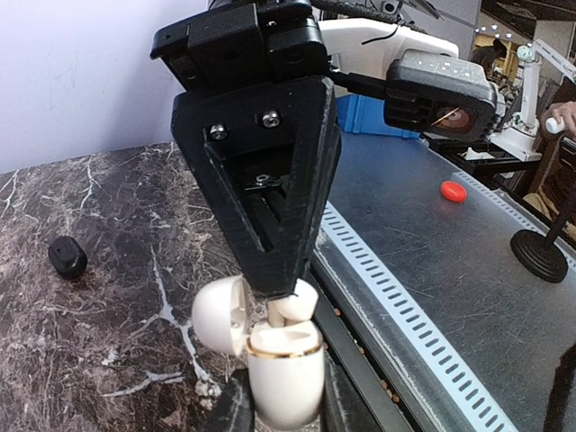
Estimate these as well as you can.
- If I drew a straight line from the spot at pixel (316,223) to the spot at pixel (114,31), how long would it be?
(1) 112.9 cm
(2) 62.1 cm
- 2
- Let me know the depth of the spot at pixel (486,211).
(1) 45.8 cm
(2) 93.9 cm
- 1
- Depth of the spot at pixel (481,300) from the viewer?
(1) 20.1 cm
(2) 29.8 cm
- 2
- Say how much deeper the spot at pixel (114,31) sits than the spot at pixel (211,353).
(1) 5.0 cm
(2) 23.7 cm
(3) 51.3 cm
(4) 10.9 cm
- 2
- what is the distance from camera to the spot at pixel (52,85) minus the distance to the spot at pixel (482,301)
(1) 39.1 cm
(2) 18.2 cm
- 2
- Depth estimate for the spot at pixel (316,223), please.
(1) 17.0 cm
(2) 11.6 cm
- 2
